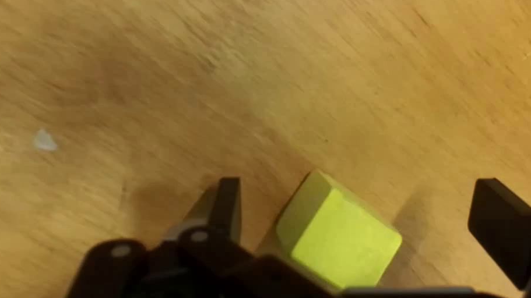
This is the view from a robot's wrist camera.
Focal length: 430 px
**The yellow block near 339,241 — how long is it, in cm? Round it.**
5 centimetres

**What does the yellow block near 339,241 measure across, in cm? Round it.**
3 centimetres

